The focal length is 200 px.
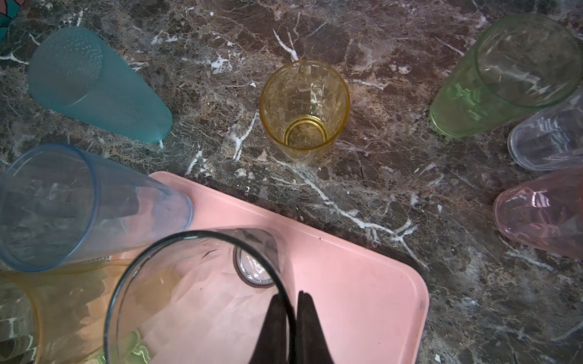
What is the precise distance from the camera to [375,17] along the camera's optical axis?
0.961 ft

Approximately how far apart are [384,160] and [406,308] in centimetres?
16.5

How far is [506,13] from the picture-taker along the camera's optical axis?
10.86 inches

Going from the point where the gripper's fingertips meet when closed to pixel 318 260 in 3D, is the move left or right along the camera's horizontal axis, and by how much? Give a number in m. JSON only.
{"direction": "right", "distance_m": 0.037}

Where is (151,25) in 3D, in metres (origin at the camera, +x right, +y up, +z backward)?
(-0.221, 0.245, -0.329)

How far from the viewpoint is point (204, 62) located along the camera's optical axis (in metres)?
0.310

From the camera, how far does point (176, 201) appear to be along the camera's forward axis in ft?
0.779

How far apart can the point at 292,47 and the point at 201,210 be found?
0.834 ft

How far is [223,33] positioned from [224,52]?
0.103 feet

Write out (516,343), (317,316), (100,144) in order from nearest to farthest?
(317,316), (516,343), (100,144)

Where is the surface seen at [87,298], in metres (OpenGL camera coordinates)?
(-0.161, -0.083, -0.163)

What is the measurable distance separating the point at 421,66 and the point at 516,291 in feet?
0.916

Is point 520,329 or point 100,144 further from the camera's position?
point 100,144

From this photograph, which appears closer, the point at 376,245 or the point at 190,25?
the point at 376,245

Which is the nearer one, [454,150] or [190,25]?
[454,150]

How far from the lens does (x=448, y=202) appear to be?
0.250m

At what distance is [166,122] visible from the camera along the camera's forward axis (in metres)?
0.287

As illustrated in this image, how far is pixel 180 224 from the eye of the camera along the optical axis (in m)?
0.249

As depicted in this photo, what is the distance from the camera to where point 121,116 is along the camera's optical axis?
224mm

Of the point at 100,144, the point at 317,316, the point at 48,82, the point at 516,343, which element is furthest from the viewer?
the point at 100,144

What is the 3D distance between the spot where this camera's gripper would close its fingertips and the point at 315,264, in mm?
165

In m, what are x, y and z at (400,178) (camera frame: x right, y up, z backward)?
(0.140, 0.012, -0.259)

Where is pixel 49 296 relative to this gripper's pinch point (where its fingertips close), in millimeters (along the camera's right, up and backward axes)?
(-161, -17, -44)

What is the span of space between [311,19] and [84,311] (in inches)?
15.83

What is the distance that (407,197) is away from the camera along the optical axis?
0.255 metres

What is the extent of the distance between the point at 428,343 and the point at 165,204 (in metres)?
0.325

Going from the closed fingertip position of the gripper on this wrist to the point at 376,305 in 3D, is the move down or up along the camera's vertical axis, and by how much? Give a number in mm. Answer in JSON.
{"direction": "down", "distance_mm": 77}
